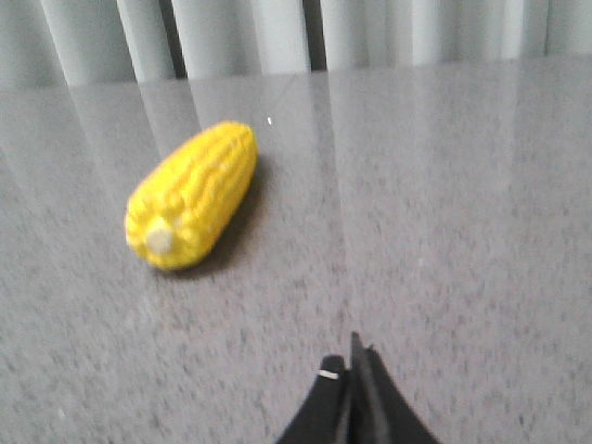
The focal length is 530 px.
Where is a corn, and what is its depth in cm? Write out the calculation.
Location: (181, 206)
Opposite edges: (156, 168), (231, 215)
Size in the image = sqrt((231 - 156)^2 + (215 - 168)^2) = 89 px
True size: about 4.8 cm
Depth = focal length * true size / size in the image = 530 * 4.8 / 89 = 28.6 cm
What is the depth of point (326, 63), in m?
0.72
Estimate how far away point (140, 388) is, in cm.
22.3
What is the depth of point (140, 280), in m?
0.30
